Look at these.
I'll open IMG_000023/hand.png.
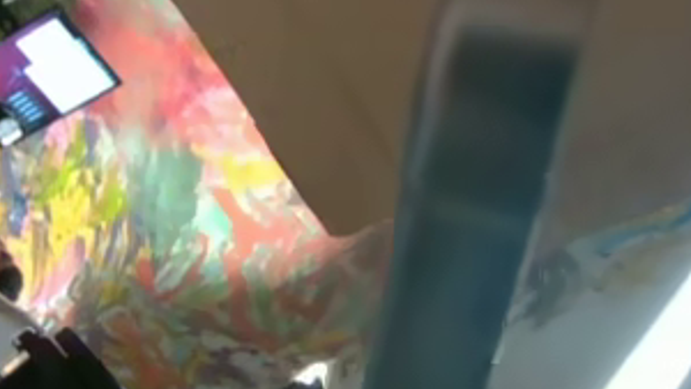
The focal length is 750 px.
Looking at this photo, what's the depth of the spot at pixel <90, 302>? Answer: Roughly 3.26 m.
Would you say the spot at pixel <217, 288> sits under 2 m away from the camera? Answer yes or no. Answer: No.
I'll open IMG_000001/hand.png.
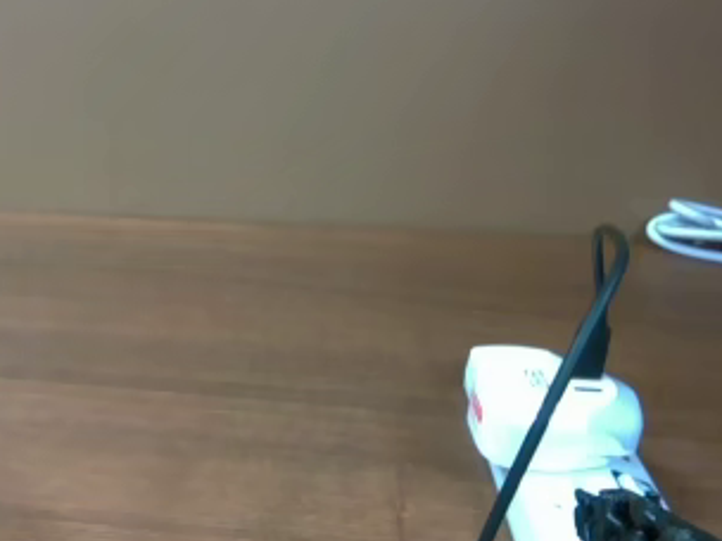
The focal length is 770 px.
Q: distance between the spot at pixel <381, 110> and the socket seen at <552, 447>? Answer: Roughly 0.33 m.
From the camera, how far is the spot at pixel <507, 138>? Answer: Roughly 0.64 m.
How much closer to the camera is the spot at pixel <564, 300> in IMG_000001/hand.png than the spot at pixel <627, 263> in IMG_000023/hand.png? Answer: 2.32 m.
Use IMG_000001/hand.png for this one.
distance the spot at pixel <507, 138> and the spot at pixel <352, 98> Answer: Roughly 0.13 m.
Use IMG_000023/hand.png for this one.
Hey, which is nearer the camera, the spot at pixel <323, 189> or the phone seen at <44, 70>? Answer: The spot at pixel <323, 189>.
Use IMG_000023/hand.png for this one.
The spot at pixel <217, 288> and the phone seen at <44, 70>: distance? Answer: Roughly 1.22 m.
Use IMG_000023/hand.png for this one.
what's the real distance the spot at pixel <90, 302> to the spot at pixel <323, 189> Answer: Roughly 2.50 m.
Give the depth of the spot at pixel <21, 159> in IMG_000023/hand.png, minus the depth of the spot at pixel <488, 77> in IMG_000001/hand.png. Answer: 2.17 m.
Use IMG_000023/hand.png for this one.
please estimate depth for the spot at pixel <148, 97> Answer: Roughly 2.59 m.
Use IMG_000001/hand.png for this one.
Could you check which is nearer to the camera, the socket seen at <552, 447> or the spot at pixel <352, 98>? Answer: The socket seen at <552, 447>.
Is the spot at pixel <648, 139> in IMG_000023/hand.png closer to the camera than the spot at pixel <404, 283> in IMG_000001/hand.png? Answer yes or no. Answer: No.
